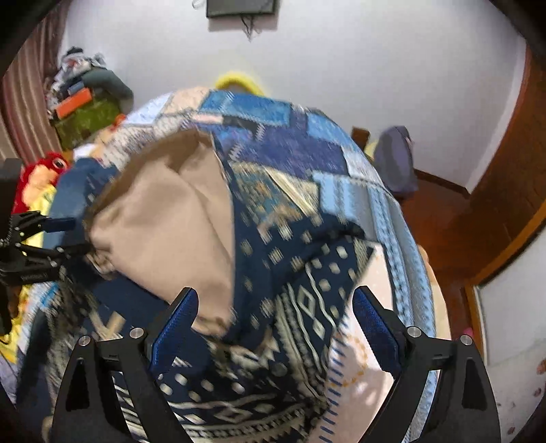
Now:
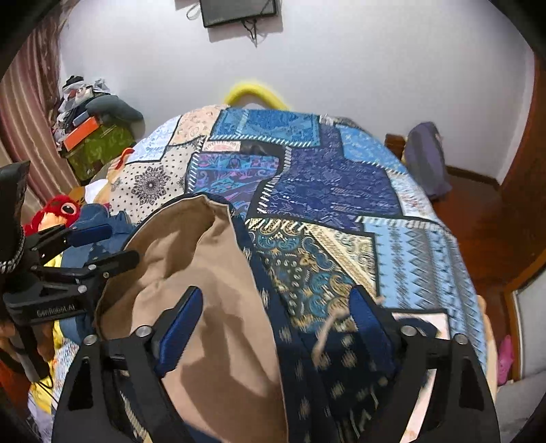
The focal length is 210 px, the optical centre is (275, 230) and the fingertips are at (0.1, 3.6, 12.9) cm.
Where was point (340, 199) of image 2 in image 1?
[296, 158]
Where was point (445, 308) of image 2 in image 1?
[382, 242]
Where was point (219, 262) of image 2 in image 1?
[195, 180]
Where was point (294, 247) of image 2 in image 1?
[254, 180]
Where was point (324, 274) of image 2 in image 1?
[275, 199]
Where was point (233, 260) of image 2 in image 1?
[207, 175]
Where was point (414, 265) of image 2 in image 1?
[353, 207]
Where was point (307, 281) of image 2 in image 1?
[261, 201]
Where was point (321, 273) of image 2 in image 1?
[273, 198]
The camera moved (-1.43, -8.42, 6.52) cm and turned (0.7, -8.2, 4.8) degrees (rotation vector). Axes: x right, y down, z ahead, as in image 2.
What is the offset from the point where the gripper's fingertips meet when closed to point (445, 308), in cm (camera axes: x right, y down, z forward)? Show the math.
Same point in image 1: (382, 242)
Lens distortion: too large to triangulate
Depth ≈ 16.8 cm
Right of the camera ≈ 19.4 cm
Down from the camera ≈ 8.9 cm
Offset = (right, down, depth) − fingertips = (19.4, 8.9, 16.8) − (0.1, 3.6, 12.9) = (19.3, 5.3, 3.9) cm
Would closing now pinch that exact spot? no
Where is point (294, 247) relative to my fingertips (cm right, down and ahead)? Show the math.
Same point in image 1: (254, 180)
Lens distortion: small
Corrected for the turn = (254, 180) rotated by (-0.7, 8.2, -4.8) degrees = (280, 184)
Shift in y = 184 − 247 = -63 px
Pixels from centre = 184 − 230 = -46 px
Depth = (focal length × move down − pixels from centre × move ahead) / shift = (210 × (-8.42) − (-46) × 6.52) / (-63) = (-1768.2 − (-299.92)) / (-63) = -1468.28 / (-63) = 23.3 cm
Right of the camera = (x − centre x) × depth / focal length = (294 − 275) × 23.3 / 210 = 2.1 cm
Down from the camera = (y − centre y) × depth / focal length = (247 − 230) × 23.3 / 210 = 1.9 cm
Offset = (right, down, depth) − fingertips = (2.1, 1.9, 23.3) − (0.1, 3.6, 12.9) = (2.0, -1.7, 10.4) cm
Would closing now pinch that exact spot? no
